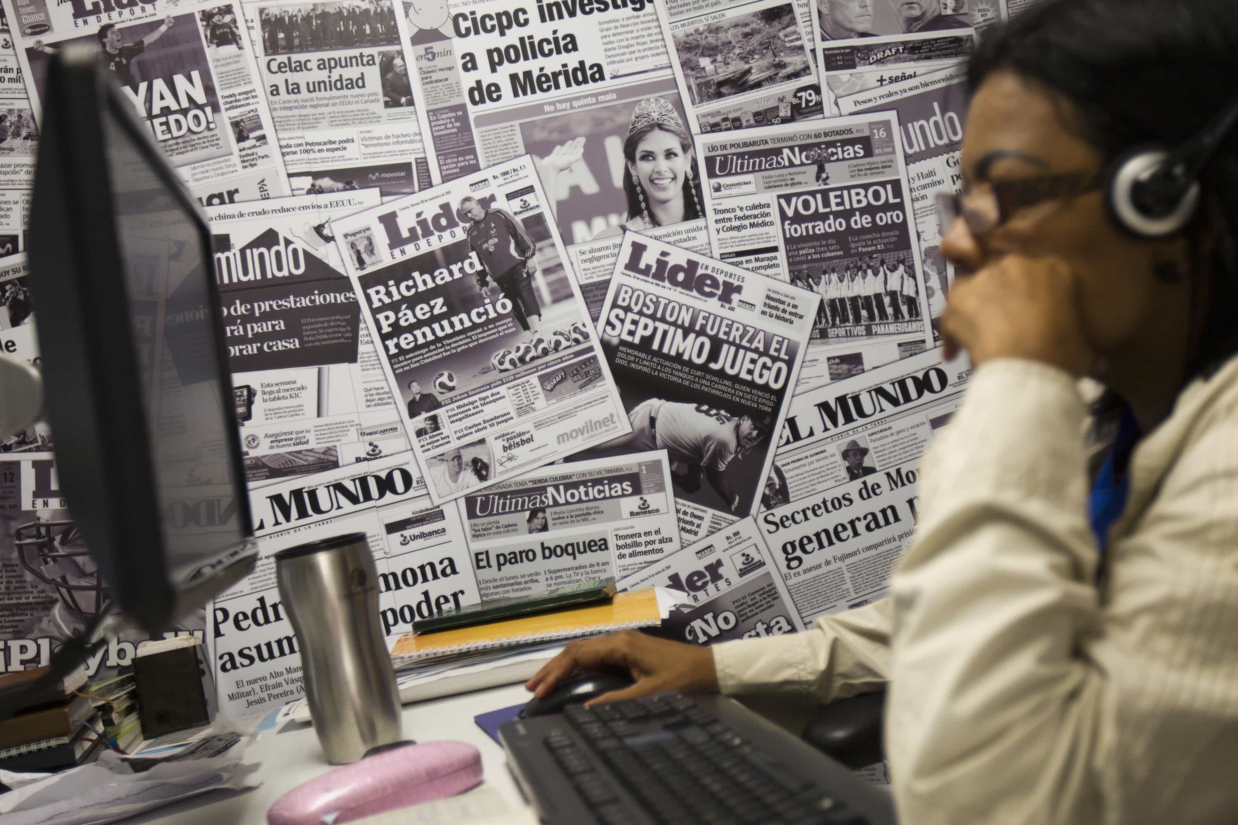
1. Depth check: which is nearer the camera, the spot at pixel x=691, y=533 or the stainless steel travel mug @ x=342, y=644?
The stainless steel travel mug @ x=342, y=644
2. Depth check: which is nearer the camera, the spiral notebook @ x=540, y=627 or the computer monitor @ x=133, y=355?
The computer monitor
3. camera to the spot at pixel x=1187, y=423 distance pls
Around 68.6 centimetres
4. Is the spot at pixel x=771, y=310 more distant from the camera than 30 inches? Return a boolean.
True
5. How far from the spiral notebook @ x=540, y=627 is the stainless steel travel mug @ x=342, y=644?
Around 25.7 centimetres
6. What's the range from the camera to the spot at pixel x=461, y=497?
Around 138.2 centimetres
